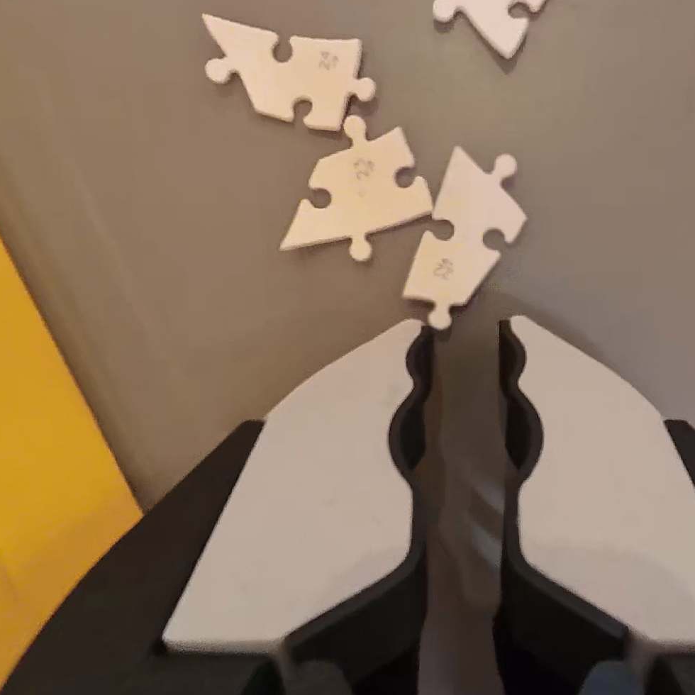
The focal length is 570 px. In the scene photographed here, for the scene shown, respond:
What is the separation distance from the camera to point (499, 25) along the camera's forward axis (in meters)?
0.143

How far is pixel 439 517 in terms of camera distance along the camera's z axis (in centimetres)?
14.9

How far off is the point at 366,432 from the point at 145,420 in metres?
0.097

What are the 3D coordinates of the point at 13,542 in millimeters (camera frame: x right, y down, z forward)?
(-63, 39, 129)

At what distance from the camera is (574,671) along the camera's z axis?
0.212 feet

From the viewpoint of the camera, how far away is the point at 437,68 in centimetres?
15.0

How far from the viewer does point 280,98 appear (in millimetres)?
159

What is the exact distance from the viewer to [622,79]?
137mm

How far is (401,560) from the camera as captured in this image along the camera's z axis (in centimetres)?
7.0

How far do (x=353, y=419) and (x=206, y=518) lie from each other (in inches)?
1.05

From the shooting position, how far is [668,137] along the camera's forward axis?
134 mm

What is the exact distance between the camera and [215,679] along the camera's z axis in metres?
0.062

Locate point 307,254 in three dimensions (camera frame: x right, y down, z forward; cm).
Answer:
(-0.8, -2.5, 15.9)

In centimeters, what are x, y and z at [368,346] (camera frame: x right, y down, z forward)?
(0.5, 0.0, 11.5)
